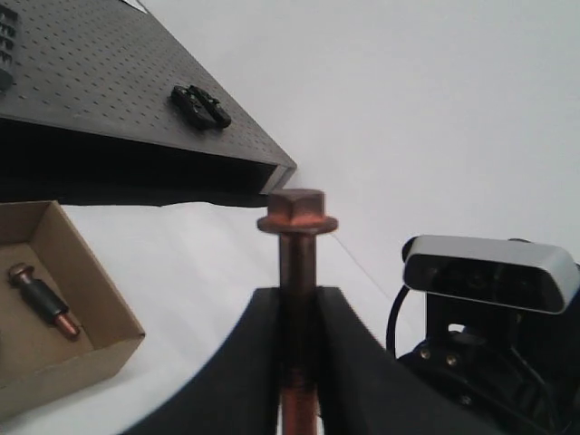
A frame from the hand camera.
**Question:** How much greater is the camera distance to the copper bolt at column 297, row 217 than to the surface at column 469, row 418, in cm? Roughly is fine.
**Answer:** 4cm

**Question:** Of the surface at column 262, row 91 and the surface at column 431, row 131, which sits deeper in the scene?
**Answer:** the surface at column 262, row 91

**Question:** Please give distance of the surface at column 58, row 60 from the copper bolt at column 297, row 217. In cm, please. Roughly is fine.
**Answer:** 59cm

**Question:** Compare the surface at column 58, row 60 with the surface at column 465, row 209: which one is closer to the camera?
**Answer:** the surface at column 58, row 60

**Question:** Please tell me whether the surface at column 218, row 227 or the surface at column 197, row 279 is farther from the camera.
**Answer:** the surface at column 218, row 227

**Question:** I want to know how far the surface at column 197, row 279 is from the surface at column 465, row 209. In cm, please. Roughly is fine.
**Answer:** 45cm

